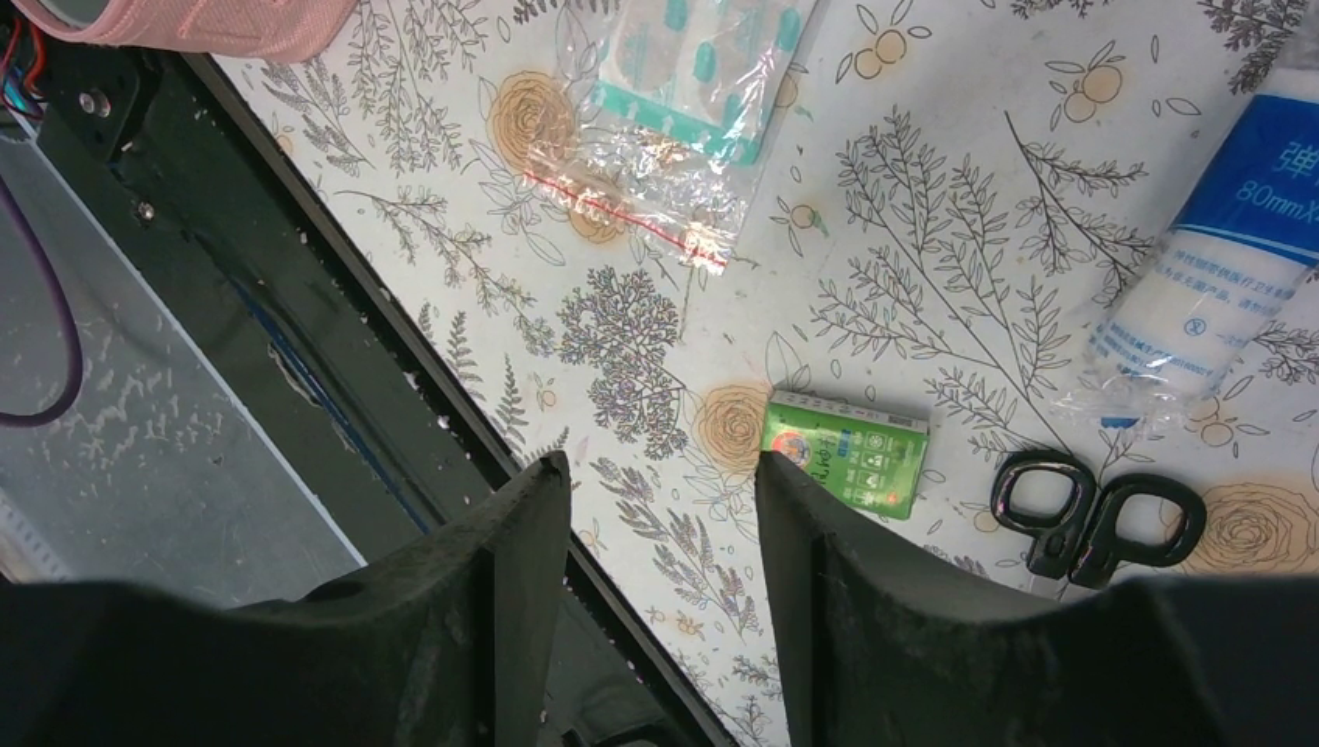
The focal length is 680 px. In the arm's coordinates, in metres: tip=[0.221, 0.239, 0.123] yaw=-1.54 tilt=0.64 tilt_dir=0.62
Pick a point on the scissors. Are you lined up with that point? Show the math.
Scissors: pixel (1078, 551)
Spot straight below the gripper: (788, 326)
Gap right in the picture: about 0.110 m
Gap up in the picture: about -0.072 m
Picture right, in the arm's axes = (cos(yaw), sin(yaw)) = (cos(-1.54), sin(-1.54)) = (0.031, -1.000)
Picture up, in the arm's axes = (-sin(yaw), cos(yaw)) = (1.000, 0.031)
Move = gap right * picture right + gap up * picture up = 0.110 * (0.031, -1.000) + (-0.072) * (1.000, 0.031) = (-0.069, -0.112) m
New position = tip + move = (0.221, 0.239) + (-0.069, -0.112) = (0.152, 0.127) m
Distance to move = sqrt((-0.069)^2 + (-0.112)^2) = 0.132 m
Lined up (within 0.02 m)? 0.132 >= 0.02, so no
